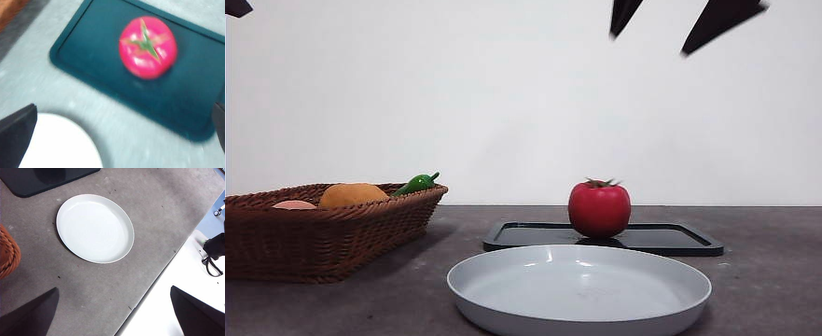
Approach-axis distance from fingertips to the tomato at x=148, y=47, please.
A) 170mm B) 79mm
A
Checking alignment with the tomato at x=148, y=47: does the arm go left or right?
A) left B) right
B
